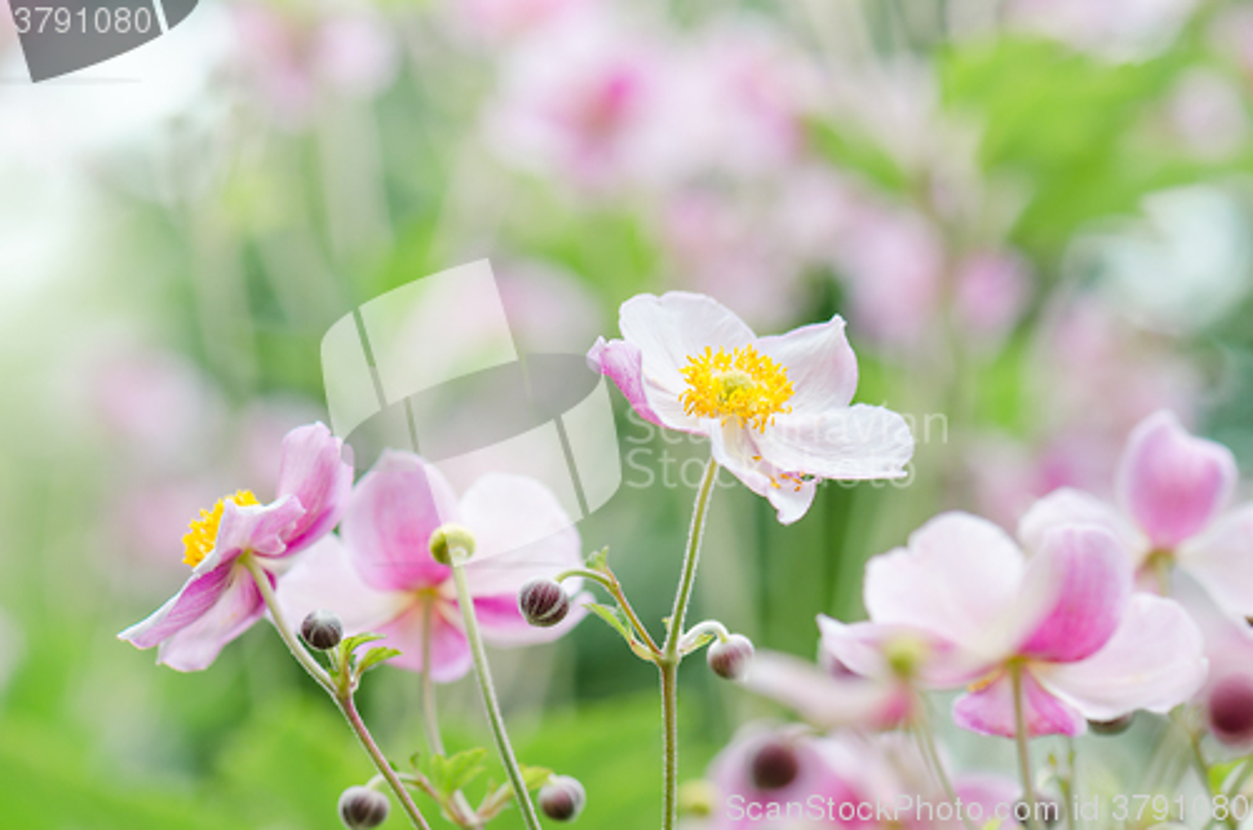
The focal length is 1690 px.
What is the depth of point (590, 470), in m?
0.29
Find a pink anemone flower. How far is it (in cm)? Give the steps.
Pixel: (1026, 625)
Edge pixels: (865, 595), (1201, 660)
Span in pixels = sqrt((1201 - 865)^2 + (660 - 595)^2) = 342 px
True span ≈ 5.8 cm
Depth = focal length * true span / span in pixels = 1690 * 5.8 / 342 = 28.7 cm
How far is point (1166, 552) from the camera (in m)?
0.33
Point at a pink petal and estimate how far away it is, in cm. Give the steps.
Pixel: (1136, 665)
Edge pixels: (1061, 698), (1199, 633)
Span in pixels = sqrt((1199 - 1061)^2 + (698 - 633)^2) = 153 px
True span ≈ 2.5 cm
Depth = focal length * true span / span in pixels = 1690 * 2.5 / 153 = 27.6 cm
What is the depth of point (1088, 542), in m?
0.28
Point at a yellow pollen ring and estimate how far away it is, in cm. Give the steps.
Pixel: (735, 387)
Edge pixels: (685, 379), (790, 394)
Span in pixels = sqrt((790 - 685)^2 + (394 - 379)^2) = 106 px
True span ≈ 1.8 cm
Depth = focal length * true span / span in pixels = 1690 * 1.8 / 106 = 28.7 cm
